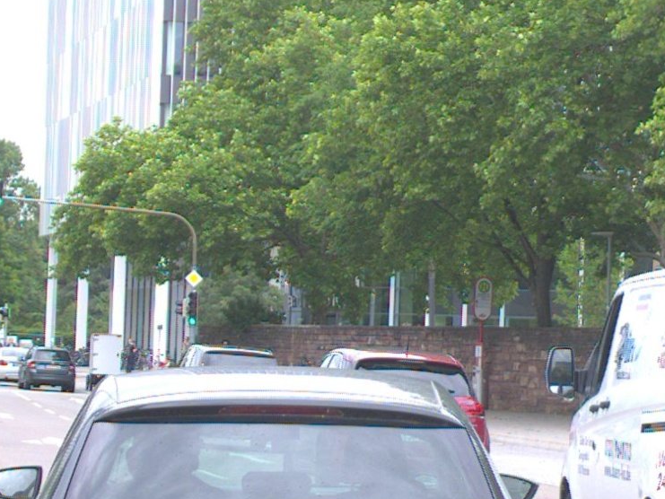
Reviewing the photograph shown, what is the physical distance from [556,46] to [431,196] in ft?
31.9

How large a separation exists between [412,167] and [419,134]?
0.92 m

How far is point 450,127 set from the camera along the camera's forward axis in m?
74.1

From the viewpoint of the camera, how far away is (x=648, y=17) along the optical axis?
63.9 meters

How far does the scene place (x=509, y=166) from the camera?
224ft

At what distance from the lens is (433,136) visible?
70031 millimetres

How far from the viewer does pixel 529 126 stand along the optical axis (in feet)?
221

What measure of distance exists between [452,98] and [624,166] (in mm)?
8629

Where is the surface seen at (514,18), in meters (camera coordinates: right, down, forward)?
(4.06, -5.11, 68.56)

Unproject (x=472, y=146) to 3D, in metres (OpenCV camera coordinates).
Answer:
(3.16, -2.29, 69.29)

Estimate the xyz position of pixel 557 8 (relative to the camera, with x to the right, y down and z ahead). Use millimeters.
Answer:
(4981, -5308, 68176)

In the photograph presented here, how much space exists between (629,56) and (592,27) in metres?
1.23

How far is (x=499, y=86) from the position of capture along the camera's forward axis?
69.5m

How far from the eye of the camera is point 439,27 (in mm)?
69237

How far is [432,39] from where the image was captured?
7023cm

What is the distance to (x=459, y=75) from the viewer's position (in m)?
69.2

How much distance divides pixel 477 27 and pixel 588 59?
3.93 meters

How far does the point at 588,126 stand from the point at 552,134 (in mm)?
1041
